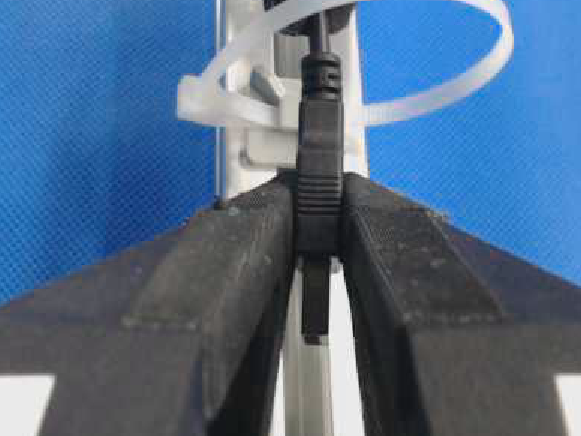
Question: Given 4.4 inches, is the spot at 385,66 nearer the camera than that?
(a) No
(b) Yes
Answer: a

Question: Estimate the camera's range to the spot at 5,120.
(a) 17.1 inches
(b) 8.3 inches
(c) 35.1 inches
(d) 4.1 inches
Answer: b

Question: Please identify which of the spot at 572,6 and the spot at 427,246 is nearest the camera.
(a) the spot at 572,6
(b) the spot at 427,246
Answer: b

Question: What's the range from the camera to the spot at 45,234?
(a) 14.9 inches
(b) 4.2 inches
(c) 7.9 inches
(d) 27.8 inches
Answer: c

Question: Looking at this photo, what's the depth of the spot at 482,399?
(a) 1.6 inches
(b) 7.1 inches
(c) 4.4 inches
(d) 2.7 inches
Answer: d

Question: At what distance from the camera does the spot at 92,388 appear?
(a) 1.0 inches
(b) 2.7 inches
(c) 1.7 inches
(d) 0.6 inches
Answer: b

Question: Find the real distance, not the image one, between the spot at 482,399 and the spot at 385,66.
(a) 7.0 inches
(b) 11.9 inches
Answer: a

